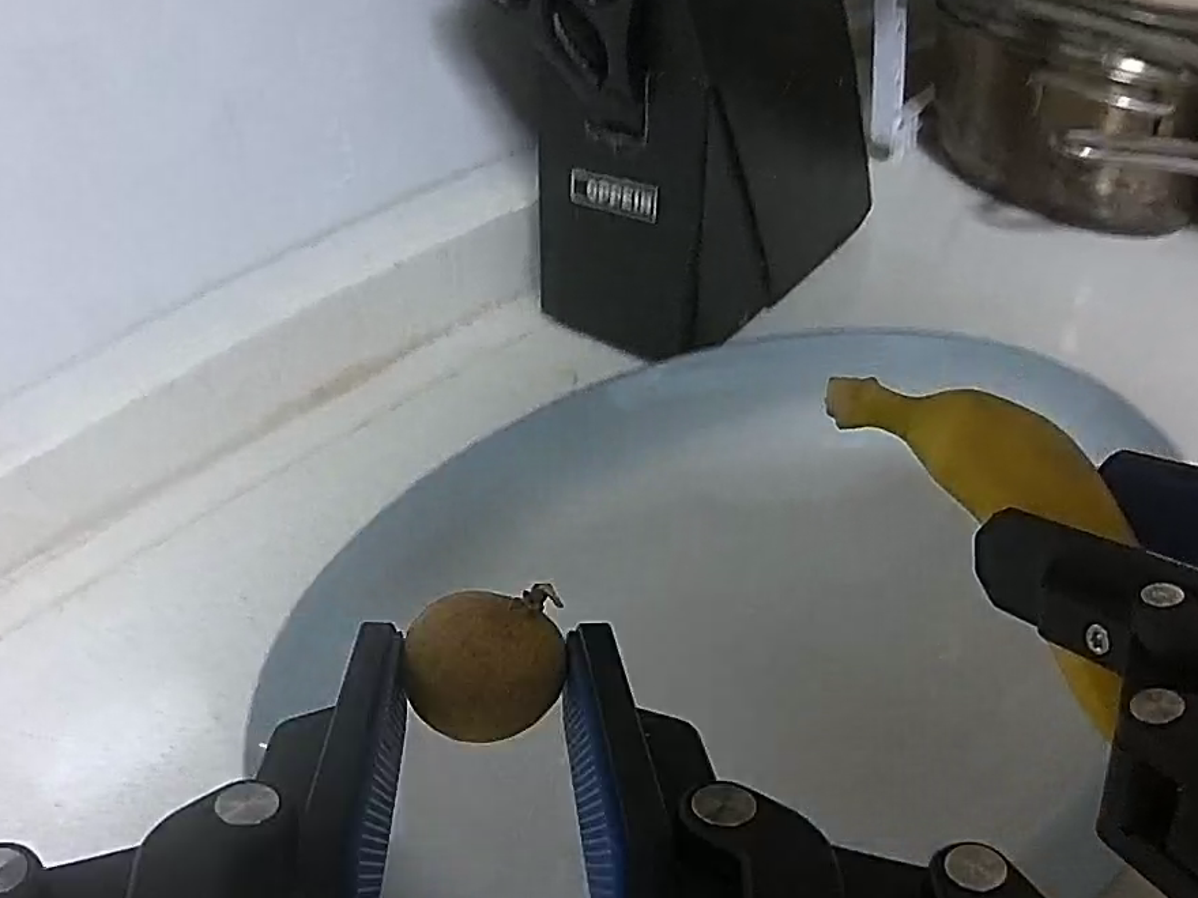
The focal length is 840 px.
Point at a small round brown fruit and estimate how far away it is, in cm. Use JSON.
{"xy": [481, 656], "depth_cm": 10.6}
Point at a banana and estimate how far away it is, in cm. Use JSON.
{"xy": [995, 453], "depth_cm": 13.8}
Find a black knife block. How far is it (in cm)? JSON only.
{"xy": [670, 233], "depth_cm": 30.1}
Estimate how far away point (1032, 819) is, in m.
0.162
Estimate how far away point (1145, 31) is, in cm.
28.6
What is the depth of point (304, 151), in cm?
31.4
